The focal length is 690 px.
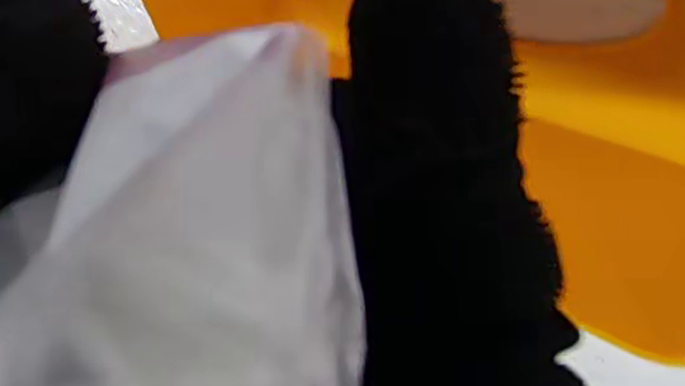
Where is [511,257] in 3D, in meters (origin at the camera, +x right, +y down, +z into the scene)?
(0.018, 0.007, 0.085)

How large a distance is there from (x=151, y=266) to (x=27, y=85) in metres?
0.032

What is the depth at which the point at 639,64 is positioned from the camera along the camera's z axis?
20.6cm

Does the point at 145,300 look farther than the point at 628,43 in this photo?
No

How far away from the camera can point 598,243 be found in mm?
210

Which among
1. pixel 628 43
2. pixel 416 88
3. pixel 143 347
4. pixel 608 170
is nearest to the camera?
pixel 143 347

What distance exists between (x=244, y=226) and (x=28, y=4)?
0.143 feet

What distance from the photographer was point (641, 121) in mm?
219

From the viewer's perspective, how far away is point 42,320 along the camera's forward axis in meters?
0.064

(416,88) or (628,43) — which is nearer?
(416,88)

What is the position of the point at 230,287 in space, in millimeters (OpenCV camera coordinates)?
(-12, 10, 72)

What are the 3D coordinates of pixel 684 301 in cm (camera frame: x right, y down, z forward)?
(7.7, 2.5, 19.0)

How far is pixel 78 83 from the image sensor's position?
0.088 meters

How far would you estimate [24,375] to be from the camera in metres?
0.062

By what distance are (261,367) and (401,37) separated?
4.3cm

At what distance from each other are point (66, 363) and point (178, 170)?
2.4cm

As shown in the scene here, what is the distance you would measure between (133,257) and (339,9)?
19.9 cm

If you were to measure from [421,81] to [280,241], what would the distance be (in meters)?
0.026

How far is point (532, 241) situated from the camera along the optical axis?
86 mm

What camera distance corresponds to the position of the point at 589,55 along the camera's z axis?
213 mm

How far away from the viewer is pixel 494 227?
8.5cm

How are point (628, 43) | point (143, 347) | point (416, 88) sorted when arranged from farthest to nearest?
point (628, 43)
point (416, 88)
point (143, 347)
